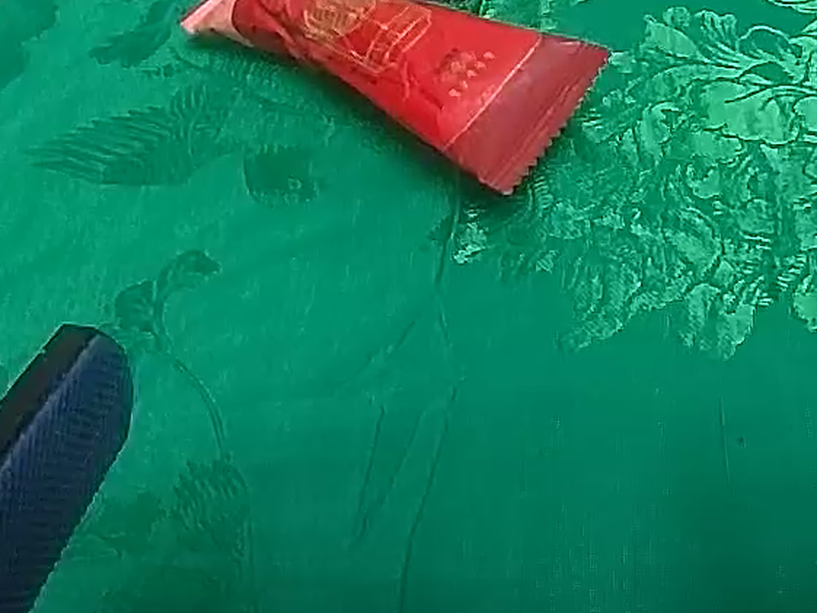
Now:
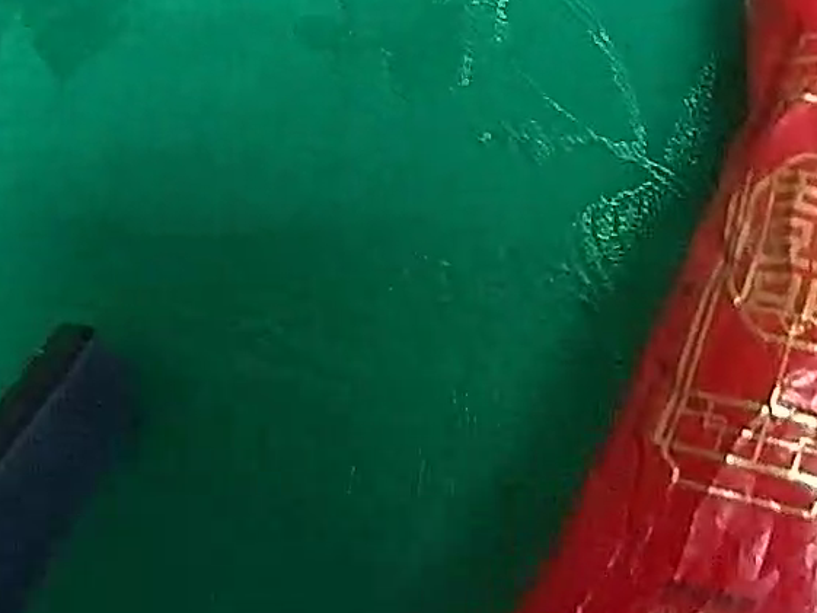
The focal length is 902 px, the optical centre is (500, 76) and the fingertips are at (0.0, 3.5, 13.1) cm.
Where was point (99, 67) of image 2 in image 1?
[12, 84]
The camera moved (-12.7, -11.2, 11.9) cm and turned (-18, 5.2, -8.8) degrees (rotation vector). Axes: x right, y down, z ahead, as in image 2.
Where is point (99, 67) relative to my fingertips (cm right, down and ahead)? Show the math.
Match in image 1: (12, 84)
Lens distortion: large, but it mostly cancels out here
With the camera's turn undone = (12, 84) rotated by (18, -5.2, 8.8) degrees = (-108, -309)
Parallax in y = -309 - 67 = -376 px
Pixels from centre = -309 - 76 = -385 px
Depth = (focal length × move down - pixels from centre × move ahead) / parallax = (902 × (-11.2) - (-385) × 11.9) / (-376) = (-10102.4 - (-4581.5)) / (-376) = -5520.9 / (-376) = 14.7 cm
Right of the camera ≈ -7.0 cm
Down from the camera ≈ -0.2 cm
From the fingertips = (right, down, depth) - fingertips = (-7.0, -0.2, 14.7) - (0.0, 3.5, 13.1) = (-7.0, -3.7, 1.6) cm
Between the fingers? no
